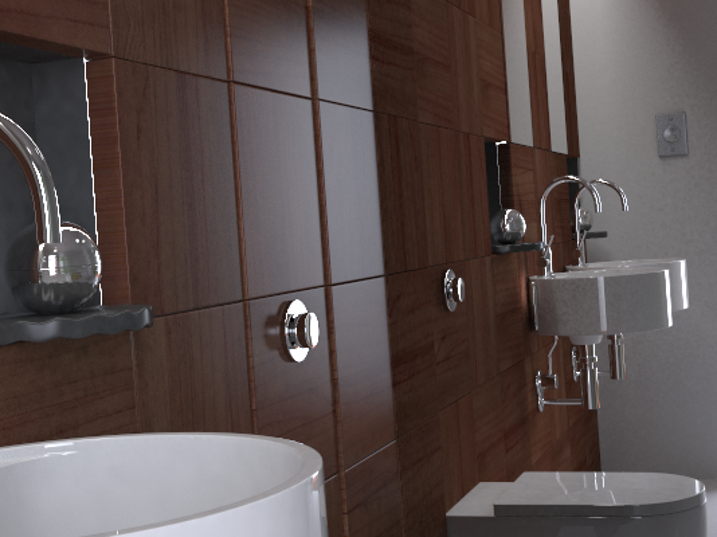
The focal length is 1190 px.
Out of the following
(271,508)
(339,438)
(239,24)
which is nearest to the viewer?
(271,508)

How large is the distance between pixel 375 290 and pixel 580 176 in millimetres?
436

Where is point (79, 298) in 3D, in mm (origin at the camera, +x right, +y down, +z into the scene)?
(-291, 31, 1253)

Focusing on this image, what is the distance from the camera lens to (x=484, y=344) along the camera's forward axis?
2.25 metres

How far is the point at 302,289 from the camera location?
1.93m

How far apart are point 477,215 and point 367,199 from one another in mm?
210

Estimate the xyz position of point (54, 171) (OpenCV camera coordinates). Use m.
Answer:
(-0.37, -0.12, 1.47)

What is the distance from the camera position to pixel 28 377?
48.9 inches

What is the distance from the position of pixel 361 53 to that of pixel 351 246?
38cm

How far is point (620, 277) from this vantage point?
2153 millimetres

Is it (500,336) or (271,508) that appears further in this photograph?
(500,336)

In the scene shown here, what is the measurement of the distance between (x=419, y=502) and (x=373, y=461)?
0.60 ft

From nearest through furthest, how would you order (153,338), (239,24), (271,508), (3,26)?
1. (271,508)
2. (3,26)
3. (153,338)
4. (239,24)

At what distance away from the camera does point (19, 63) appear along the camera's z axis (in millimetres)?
1447

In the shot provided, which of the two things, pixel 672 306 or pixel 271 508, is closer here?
pixel 271 508

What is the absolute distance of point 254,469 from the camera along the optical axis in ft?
3.44

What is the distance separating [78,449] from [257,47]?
0.87 meters

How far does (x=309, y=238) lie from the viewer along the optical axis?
197cm

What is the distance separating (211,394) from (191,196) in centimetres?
27

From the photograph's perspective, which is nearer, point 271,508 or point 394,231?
point 271,508

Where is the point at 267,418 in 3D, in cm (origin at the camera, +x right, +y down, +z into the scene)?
(-13, 22, 178)

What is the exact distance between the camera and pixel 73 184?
4.78 feet

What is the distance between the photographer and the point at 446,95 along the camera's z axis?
7.37 ft
